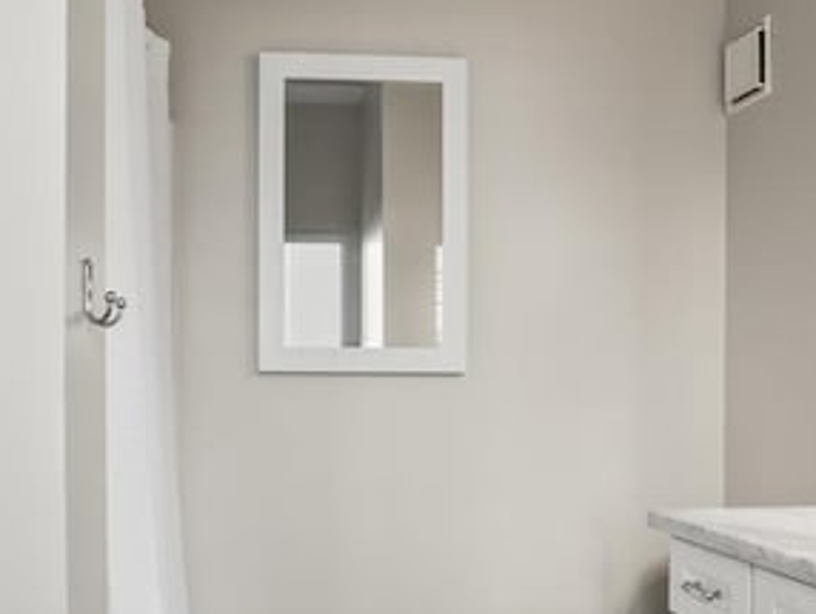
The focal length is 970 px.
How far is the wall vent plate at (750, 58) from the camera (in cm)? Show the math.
Endpoints: (768, 16), (727, 112)
Actual size ≈ 27.5 cm
Apparent size = √((768 - 727)² + (112 - 16)²) = 104 px
Distance from the camera = focal length · actual size / apparent size = 970 · 27.5 / 104 = 256.5 cm
